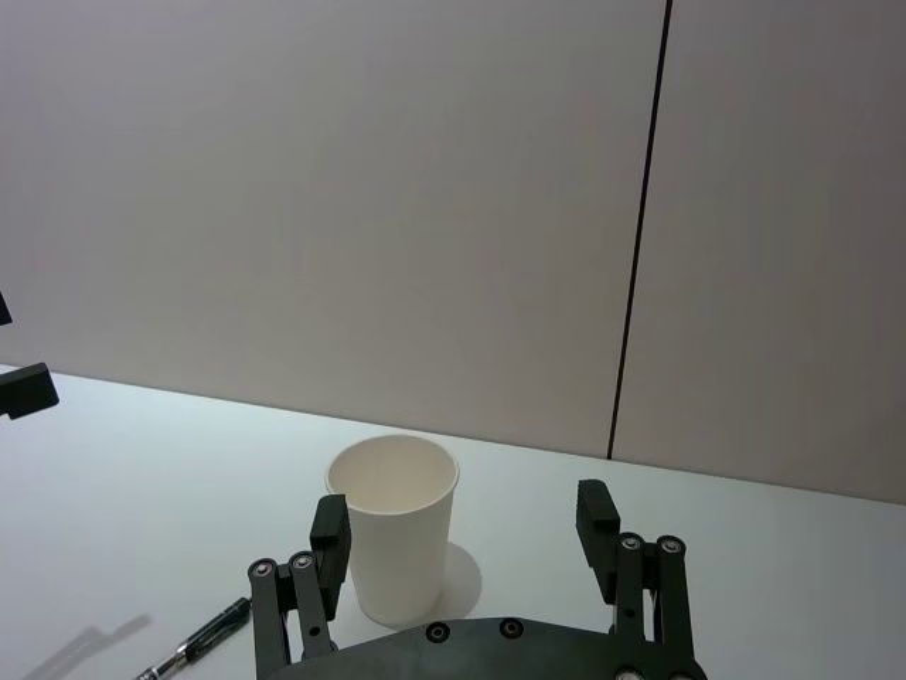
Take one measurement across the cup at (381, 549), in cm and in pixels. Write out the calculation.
True size: about 12.8 cm
Edges: (372, 620), (398, 434)
Size in pixels = sqrt((398 - 372)^2 + (620 - 434)^2) = 188 px
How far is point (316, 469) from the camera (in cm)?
56.8
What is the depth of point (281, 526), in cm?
49.1
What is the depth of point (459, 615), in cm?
40.9
